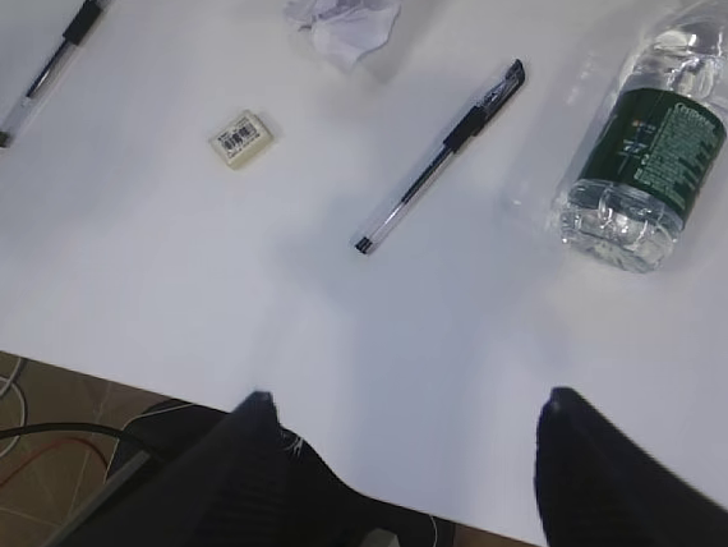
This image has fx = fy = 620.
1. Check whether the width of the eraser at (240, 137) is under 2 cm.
no
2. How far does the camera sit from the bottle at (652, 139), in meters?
around 0.313 m
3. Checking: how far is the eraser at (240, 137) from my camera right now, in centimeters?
around 38.9 cm
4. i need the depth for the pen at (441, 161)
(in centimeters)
around 38.0 cm
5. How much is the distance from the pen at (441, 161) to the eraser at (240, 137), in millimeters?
around 125 mm
